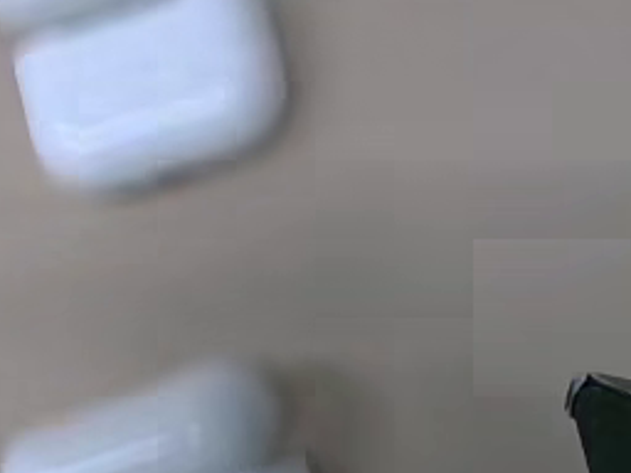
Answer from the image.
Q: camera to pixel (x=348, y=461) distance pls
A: Relative to the camera, pixel (x=348, y=461) sits at a depth of 16.5 cm.
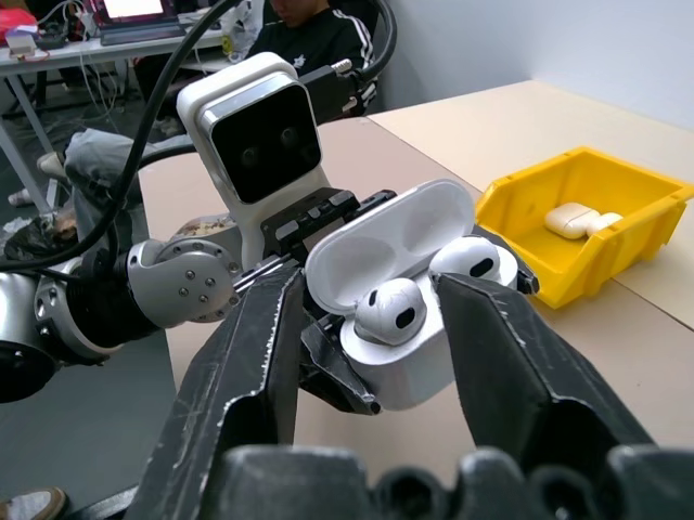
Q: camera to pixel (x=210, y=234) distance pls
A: Relative to the camera, pixel (x=210, y=234) sits at a depth of 24.4 cm.
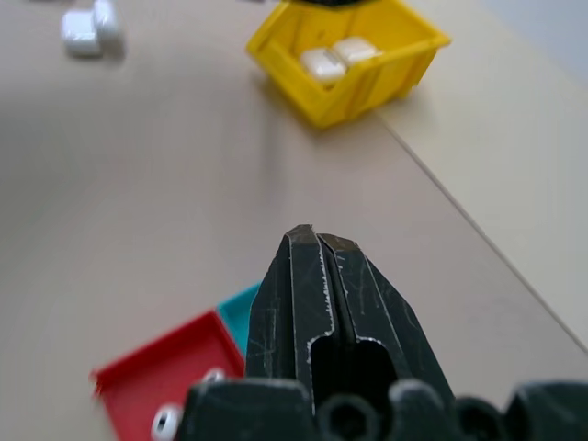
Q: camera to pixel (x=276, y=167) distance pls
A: Relative to the camera, pixel (x=276, y=167) sits at a depth of 32.1 cm.
